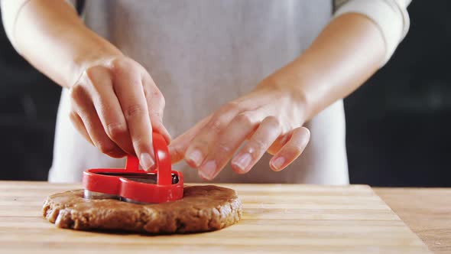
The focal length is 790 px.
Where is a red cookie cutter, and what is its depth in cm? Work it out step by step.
Position in the image: (137, 180)
Edge pixels: (83, 187), (182, 174)
Size in pixels = sqrt((182 - 83)^2 + (187 - 174)^2) = 100 px
Actual size: about 7.6 cm
Distance from the camera = focal length * actual size / size in pixels = 790 * 7.6 / 100 = 60.0 cm
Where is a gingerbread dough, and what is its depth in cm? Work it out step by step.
Position in the image: (147, 216)
Edge pixels: (43, 214), (241, 210)
Size in pixels = sqrt((241 - 43)^2 + (214 - 210)^2) = 198 px
Actual size: about 14.5 cm
Distance from the camera = focal length * actual size / size in pixels = 790 * 14.5 / 198 = 57.9 cm
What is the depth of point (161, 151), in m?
0.599
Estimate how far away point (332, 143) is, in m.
0.869
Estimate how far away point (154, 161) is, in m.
0.598
